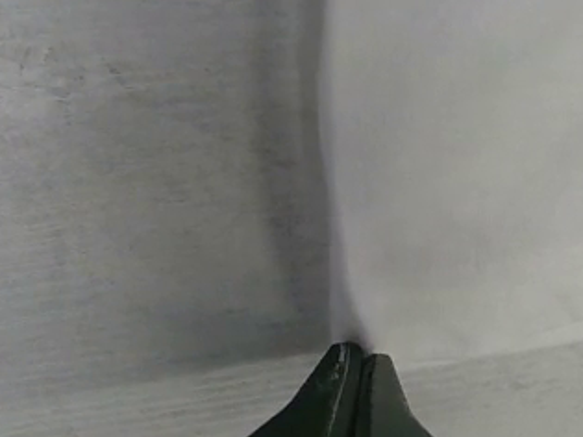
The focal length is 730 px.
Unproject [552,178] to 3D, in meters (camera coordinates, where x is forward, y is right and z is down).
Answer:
(0.142, 0.052, -0.008)

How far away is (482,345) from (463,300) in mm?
16

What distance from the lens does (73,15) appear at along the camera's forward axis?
0.111 metres

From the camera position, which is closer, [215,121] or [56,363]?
[215,121]

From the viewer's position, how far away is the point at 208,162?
0.126 m

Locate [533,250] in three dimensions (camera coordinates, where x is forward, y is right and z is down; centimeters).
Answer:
(15.2, 5.2, 0.7)

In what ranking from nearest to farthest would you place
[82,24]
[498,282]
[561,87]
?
[82,24]
[561,87]
[498,282]

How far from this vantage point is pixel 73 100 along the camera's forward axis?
11.7 centimetres

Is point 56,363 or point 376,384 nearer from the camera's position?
point 376,384

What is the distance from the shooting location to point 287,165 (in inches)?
5.11

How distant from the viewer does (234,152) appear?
126 millimetres

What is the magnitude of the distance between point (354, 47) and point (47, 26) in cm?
4.6

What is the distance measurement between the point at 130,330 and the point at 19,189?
34 millimetres

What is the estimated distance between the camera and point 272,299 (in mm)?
145

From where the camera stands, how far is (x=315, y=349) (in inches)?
6.06

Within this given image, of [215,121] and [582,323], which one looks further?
[582,323]

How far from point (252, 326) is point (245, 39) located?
0.190ft

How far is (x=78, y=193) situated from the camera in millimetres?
125

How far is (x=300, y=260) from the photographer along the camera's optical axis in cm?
14.1

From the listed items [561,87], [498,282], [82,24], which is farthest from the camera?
[498,282]

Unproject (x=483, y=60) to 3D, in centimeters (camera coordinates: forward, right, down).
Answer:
(12.6, 3.4, -2.7)

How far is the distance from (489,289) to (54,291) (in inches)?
3.45

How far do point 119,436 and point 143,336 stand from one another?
2.8cm
